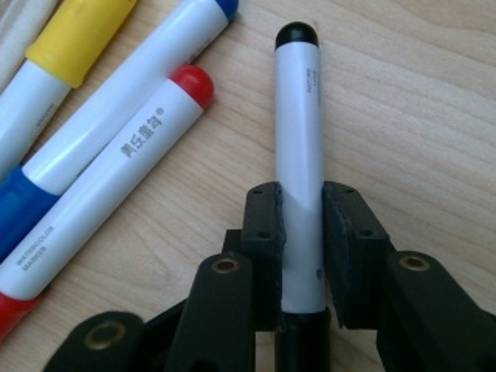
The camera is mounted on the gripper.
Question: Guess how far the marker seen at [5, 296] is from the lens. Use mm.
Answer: approx. 100 millimeters

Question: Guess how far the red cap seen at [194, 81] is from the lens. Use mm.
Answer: approx. 107 millimeters

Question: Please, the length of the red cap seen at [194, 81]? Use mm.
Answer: approx. 14 millimeters

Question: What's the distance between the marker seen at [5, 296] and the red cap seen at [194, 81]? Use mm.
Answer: approx. 86 millimeters

